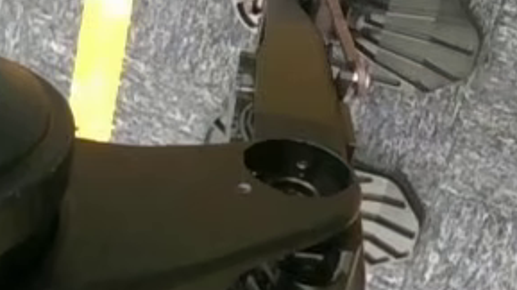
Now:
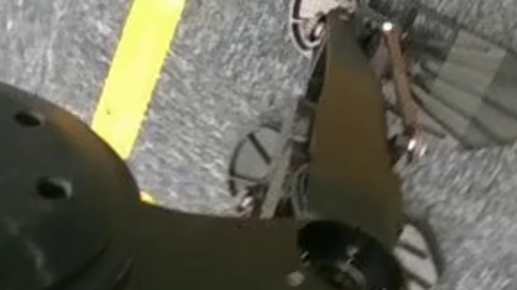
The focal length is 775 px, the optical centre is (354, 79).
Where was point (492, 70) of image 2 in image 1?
[433, 11]
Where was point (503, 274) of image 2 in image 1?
[481, 208]
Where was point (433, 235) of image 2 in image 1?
[408, 183]
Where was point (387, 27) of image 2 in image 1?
out of view
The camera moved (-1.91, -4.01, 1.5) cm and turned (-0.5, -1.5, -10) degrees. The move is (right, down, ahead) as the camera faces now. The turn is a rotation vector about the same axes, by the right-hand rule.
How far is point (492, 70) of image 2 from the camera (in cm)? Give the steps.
Same point in image 1: (433, 11)
Lens distortion: small
Corrected for the turn = (433, 11) rotated by (0.5, 1.5, 10) degrees = (465, 21)
Disparity in y = 21 − 70 = -49 px
Pixels from centre = 21 − 79 = -58 px
Depth = (focal length × move down − pixels from centre × move ahead) / disparity = (775 × (-4.01) − (-58) × 1.5) / (-49) = (-3107.75 − (-87)) / (-49) = -3020.75 / (-49) = 61.6 cm
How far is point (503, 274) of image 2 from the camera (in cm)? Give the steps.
Same point in image 1: (481, 208)
Lens distortion: small
Corrected for the turn = (481, 208) rotated by (0.5, 1.5, 10) degrees = (478, 224)
Disparity in y = 224 − 274 = -50 px
Pixels from centre = 224 − 79 = 145 px
Depth = (focal length × move down − pixels from centre × move ahead) / disparity = (775 × (-4.01) − 145 × 1.5) / (-50) = (-3107.75 − 217.5) / (-50) = -3325.25 / (-50) = 66.5 cm
